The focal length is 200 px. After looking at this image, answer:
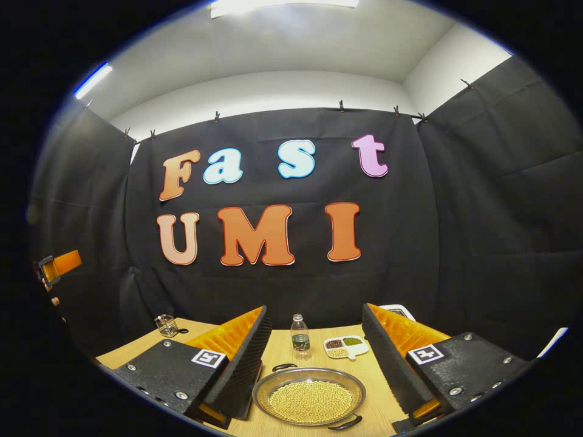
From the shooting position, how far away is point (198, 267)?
0.84 metres

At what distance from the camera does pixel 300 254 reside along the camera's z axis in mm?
847

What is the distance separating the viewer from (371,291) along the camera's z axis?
806 millimetres

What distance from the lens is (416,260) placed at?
2.613 feet

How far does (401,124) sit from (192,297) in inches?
65.45

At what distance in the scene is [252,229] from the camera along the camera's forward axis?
2.786 feet

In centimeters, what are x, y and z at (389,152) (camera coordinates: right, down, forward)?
(53.5, -42.8, 92.5)

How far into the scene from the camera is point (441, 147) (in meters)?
0.80

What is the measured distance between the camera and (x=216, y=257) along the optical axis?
0.84 metres

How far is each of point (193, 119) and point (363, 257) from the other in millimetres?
1555

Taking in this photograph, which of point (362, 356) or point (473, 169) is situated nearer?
point (362, 356)

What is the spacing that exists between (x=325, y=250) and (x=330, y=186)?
13.28 inches

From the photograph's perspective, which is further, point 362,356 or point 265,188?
point 265,188

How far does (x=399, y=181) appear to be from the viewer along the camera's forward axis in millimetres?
883

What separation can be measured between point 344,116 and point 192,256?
46.92 inches

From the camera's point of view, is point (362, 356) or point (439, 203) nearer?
point (362, 356)

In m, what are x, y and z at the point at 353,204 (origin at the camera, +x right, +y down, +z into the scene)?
(0.287, -0.077, 0.874)
